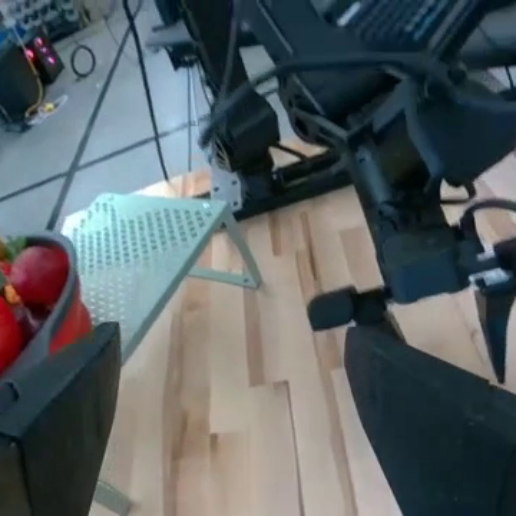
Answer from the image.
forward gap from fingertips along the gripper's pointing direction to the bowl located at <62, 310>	22.7 cm
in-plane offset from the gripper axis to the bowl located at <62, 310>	left 11.1 cm / down 10.1 cm
